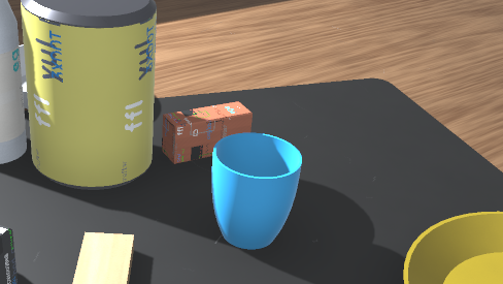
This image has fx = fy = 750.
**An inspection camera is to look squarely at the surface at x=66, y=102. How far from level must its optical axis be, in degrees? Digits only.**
0

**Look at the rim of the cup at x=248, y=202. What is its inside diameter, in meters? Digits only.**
0.046

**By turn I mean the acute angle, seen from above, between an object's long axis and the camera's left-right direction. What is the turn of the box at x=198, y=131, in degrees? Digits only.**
31

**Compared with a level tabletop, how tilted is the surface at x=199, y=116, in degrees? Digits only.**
1

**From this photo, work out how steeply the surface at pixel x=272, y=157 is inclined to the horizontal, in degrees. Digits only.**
88

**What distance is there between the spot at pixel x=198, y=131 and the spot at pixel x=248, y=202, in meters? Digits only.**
0.108

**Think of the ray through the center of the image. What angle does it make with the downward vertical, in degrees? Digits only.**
61

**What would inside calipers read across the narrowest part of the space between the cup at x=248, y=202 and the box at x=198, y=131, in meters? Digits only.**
0.061

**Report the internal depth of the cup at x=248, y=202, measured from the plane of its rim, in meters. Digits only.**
0.045

